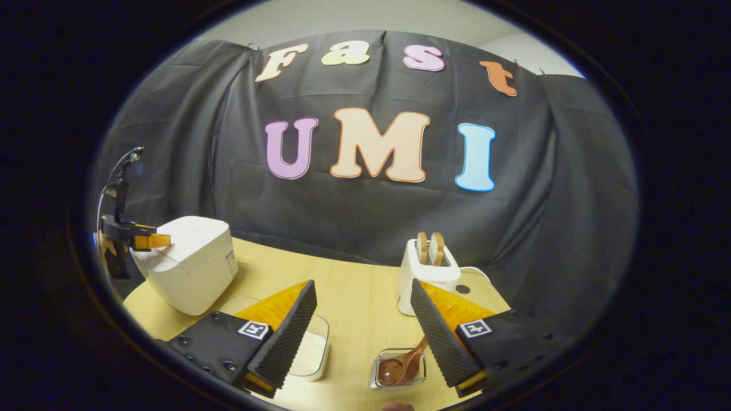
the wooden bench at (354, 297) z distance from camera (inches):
18.5
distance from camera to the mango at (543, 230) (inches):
Not in the image
